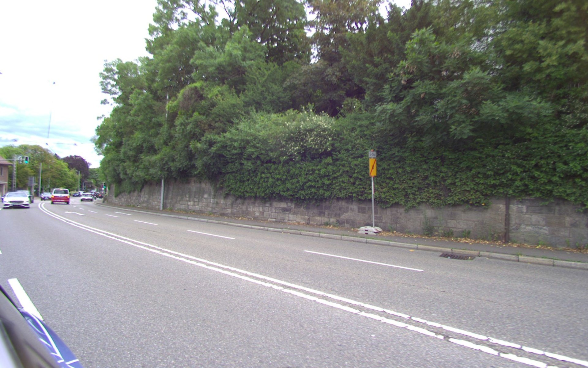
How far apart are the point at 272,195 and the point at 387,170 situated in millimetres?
6197

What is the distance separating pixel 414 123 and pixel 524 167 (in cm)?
329

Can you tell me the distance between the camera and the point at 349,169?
39.9 feet

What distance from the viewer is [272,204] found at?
15593mm

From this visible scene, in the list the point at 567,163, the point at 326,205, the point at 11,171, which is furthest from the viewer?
the point at 11,171

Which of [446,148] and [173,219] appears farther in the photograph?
[173,219]

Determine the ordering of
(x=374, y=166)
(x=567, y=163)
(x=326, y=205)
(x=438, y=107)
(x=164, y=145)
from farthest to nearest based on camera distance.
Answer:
(x=164, y=145), (x=326, y=205), (x=374, y=166), (x=438, y=107), (x=567, y=163)

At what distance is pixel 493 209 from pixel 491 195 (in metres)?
0.41

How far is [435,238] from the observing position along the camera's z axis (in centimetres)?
1003

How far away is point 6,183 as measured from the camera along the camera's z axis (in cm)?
5935

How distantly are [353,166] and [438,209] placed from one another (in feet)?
11.3

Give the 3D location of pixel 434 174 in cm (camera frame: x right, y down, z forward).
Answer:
(483, -27, 1021)

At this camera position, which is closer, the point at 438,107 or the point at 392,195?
the point at 438,107

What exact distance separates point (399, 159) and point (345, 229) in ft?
11.6

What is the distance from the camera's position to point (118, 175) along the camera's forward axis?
3533 centimetres

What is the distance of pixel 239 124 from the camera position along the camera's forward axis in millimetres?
16823

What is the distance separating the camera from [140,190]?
1190 inches

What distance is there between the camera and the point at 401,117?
9.90m

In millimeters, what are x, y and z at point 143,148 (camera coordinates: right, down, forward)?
(-13020, -3009, 27317)

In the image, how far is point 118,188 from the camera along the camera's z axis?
37.6 meters

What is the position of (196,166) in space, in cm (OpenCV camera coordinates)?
(-612, -106, 2019)

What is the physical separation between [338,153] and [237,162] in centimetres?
624

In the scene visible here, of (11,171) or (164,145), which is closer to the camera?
(164,145)
